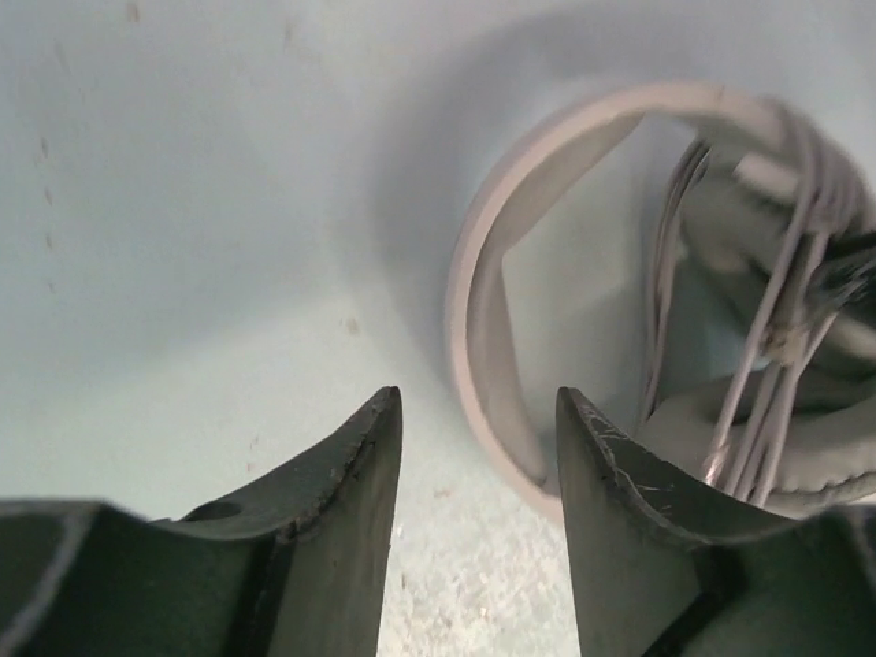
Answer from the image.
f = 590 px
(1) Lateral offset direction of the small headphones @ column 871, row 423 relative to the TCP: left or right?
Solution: My answer: right.
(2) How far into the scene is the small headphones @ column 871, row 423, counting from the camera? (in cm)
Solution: 20.3 cm.
